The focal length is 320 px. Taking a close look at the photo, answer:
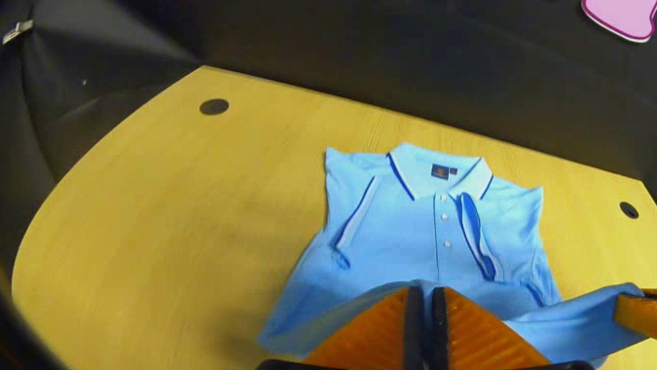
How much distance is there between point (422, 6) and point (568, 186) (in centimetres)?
44.1

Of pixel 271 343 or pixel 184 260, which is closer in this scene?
pixel 271 343

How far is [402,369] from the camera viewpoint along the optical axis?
78 mm

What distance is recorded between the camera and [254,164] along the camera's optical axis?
1.445 feet

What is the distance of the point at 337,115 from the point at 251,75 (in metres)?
0.217

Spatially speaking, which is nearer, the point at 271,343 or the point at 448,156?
the point at 271,343

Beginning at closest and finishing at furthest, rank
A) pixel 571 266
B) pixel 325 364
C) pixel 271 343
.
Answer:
pixel 325 364 → pixel 271 343 → pixel 571 266

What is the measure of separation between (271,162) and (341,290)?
0.227m

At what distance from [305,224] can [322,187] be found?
71 millimetres

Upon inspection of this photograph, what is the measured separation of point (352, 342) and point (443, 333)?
0.032m

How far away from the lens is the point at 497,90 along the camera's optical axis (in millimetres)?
424

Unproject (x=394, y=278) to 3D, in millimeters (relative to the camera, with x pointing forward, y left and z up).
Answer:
(327, -67, -119)

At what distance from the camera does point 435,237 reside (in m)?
0.367

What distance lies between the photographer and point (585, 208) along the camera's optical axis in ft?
1.317

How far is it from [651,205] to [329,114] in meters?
0.725

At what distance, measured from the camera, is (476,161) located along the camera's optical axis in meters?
0.461

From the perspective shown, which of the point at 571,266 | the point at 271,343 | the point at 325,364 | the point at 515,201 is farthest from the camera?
the point at 515,201

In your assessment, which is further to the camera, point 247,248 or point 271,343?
point 247,248

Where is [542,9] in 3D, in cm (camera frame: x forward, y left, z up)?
(27.6, -26.5, 26.8)

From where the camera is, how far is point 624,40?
245mm

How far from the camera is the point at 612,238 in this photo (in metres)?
0.351

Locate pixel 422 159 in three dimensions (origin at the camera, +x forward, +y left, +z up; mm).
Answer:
(460, -144, 45)

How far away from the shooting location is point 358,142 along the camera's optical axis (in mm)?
493
